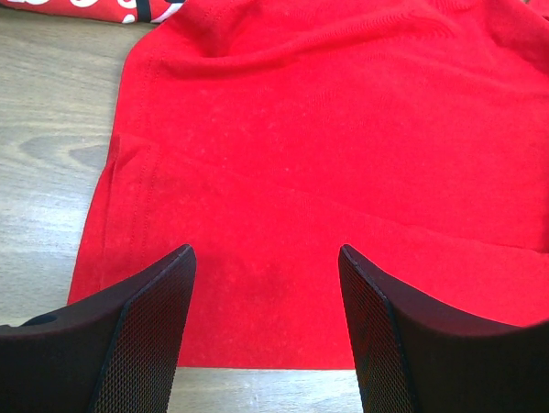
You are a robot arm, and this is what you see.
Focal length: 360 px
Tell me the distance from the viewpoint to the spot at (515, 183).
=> That's 31.9 centimeters.
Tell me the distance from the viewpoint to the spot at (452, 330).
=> That's 6.2 centimeters.
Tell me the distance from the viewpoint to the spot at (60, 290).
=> That's 19.3 centimeters.
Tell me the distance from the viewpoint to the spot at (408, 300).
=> That's 8.7 centimeters.
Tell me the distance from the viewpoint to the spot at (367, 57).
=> That's 27.8 centimeters.
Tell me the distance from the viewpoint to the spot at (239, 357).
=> That's 21.8 centimeters.
